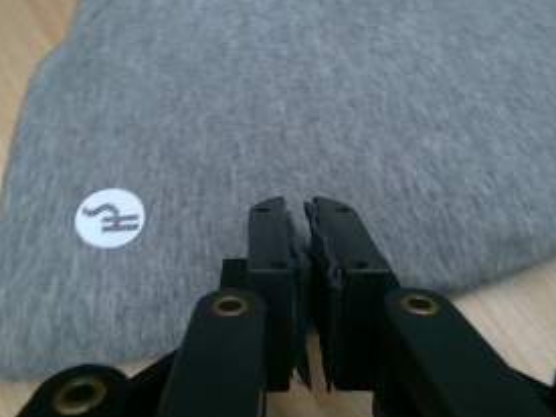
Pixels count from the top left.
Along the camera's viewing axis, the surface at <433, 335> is 6 centimeters out.
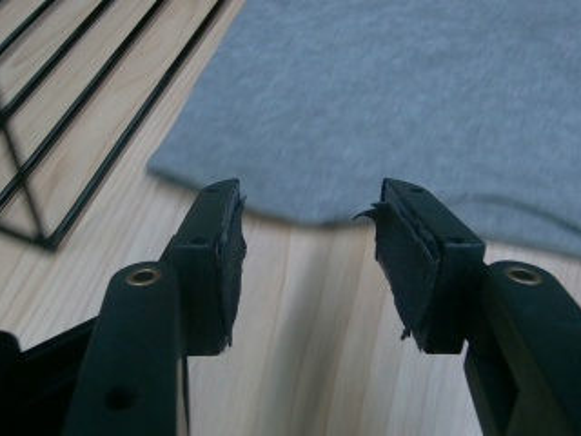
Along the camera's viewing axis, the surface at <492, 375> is 7 centimeters out.
